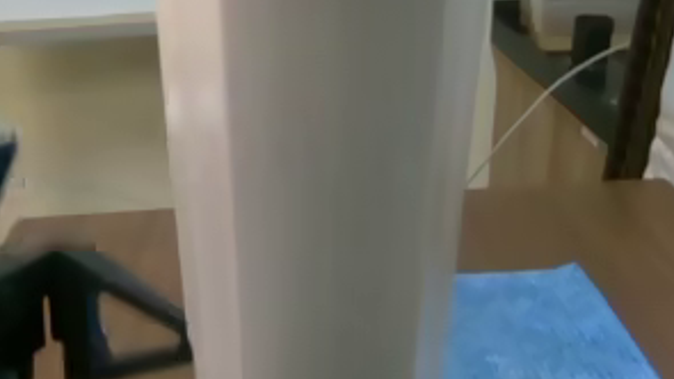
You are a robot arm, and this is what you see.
**Work out how far the spot at (x=215, y=277) is from the spot at (x=243, y=117). Answer in cm. Just the number.**
1.6

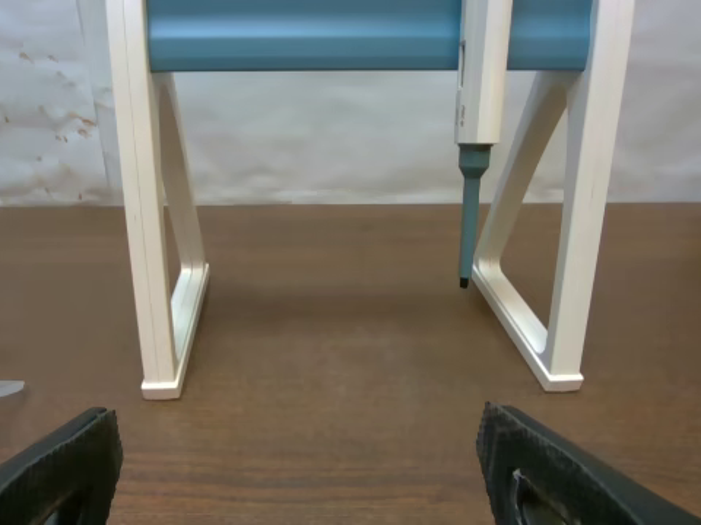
**Work out how far the spot at (x=621, y=206) is from the spot at (x=392, y=150). Answer in cm. Just the number.**
31.7

